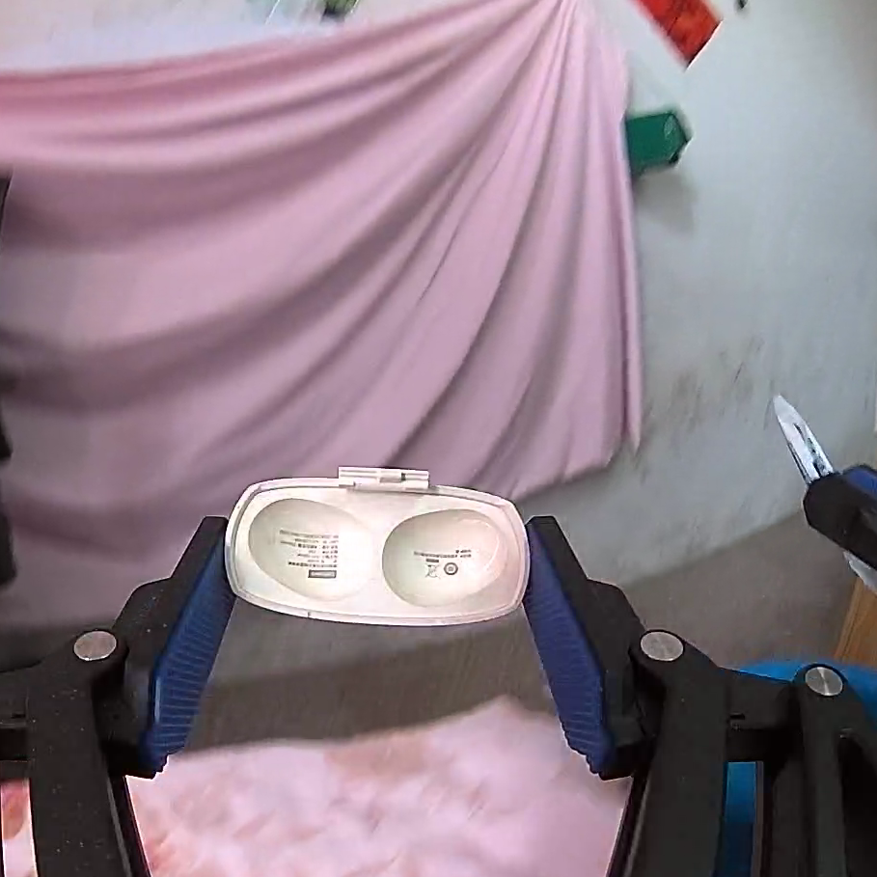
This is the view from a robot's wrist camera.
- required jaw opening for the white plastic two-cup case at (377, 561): 0.029 meters
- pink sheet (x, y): (226, 269)
